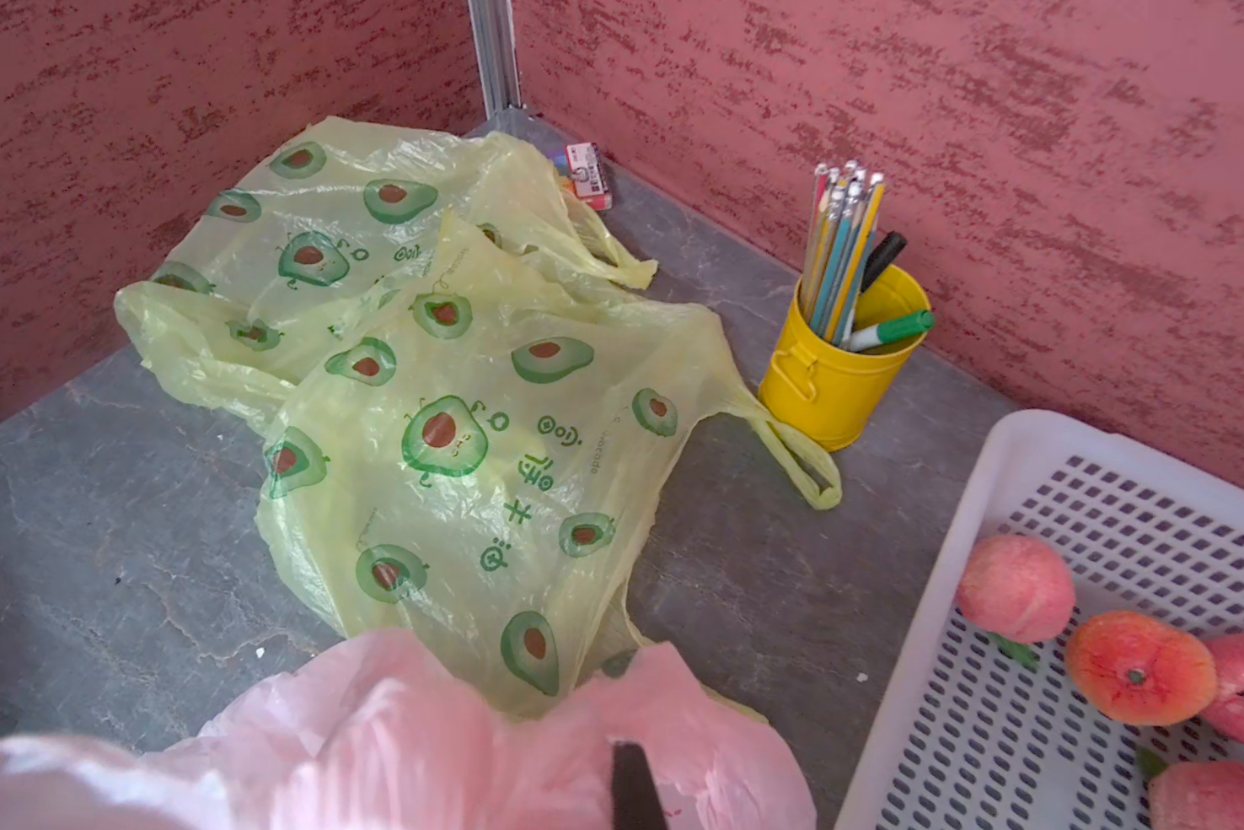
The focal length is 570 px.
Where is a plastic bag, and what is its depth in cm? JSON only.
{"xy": [298, 243], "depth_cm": 54.3}
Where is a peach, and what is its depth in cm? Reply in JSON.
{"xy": [1136, 665], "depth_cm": 33.7}
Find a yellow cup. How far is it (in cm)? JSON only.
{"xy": [821, 390], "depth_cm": 41.6}
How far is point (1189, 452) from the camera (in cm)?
44.3
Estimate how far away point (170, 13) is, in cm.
47.0
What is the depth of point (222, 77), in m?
0.522
